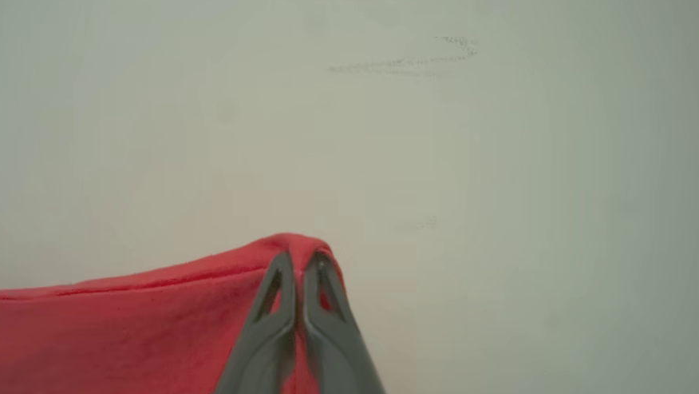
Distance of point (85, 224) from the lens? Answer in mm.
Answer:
Approx. 282 millimeters
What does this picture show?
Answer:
A gripper is holding the edge of a piece of red fabric in front of a plain, pale surface.
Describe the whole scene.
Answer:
A piece of red fabric comes in from the lower left, and its corner is pinched between the two grey fingers of a gripper. Behind it is a plain, pale surface that fills most of the view. There is a faint dark scuff mark on that surface near the top.
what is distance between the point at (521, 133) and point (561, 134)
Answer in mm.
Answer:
Approx. 24 millimeters
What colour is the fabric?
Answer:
The fabric is red.
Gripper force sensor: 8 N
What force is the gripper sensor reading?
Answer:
The gripper force sensor reads 8 N.
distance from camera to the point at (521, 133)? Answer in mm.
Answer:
Approx. 268 millimeters
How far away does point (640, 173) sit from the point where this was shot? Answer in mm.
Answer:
Approx. 261 millimeters
